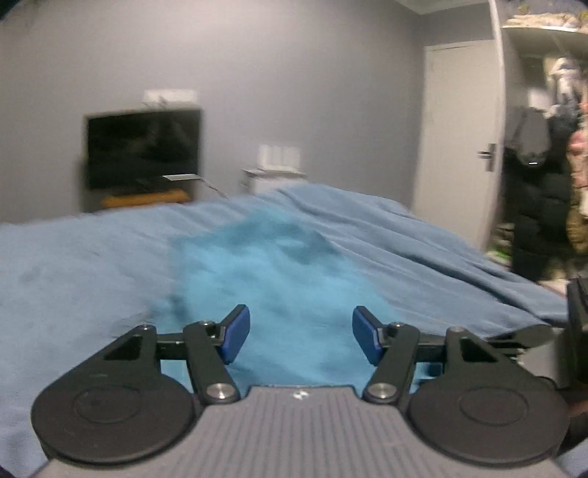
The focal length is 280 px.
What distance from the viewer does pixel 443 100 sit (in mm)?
2335

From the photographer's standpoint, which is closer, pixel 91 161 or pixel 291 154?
pixel 91 161

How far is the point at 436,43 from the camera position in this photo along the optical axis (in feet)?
7.202

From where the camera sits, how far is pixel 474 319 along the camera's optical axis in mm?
380

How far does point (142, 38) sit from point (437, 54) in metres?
2.897

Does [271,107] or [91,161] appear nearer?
[91,161]

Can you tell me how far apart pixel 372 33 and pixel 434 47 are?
0.833m

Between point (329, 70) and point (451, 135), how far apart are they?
139.4 cm

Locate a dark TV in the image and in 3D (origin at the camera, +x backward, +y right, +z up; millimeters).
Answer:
(143,146), at (-1560, -1031, 650)

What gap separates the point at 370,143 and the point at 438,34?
5.582 feet

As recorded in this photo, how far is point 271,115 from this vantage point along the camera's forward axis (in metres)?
1.987

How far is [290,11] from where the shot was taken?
1.699m

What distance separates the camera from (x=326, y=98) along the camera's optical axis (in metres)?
2.123

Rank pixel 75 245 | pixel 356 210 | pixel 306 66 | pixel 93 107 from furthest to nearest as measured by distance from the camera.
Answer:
pixel 306 66 → pixel 93 107 → pixel 356 210 → pixel 75 245

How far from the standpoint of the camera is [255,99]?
1.892m

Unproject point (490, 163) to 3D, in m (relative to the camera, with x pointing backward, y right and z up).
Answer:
(-1.975, 1.761, 0.733)

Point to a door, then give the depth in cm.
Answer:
(459, 128), 223.0 cm

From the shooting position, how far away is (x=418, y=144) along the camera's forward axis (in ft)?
8.951

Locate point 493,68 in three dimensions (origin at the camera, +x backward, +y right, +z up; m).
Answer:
(-1.680, 1.853, 1.644)
